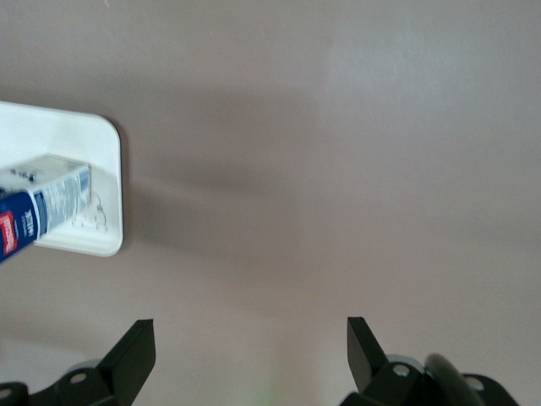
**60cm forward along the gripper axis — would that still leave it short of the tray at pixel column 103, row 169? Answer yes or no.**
No

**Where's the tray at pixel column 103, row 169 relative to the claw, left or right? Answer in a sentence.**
Relative to the end effector, the tray at pixel column 103, row 169 falls on the left.

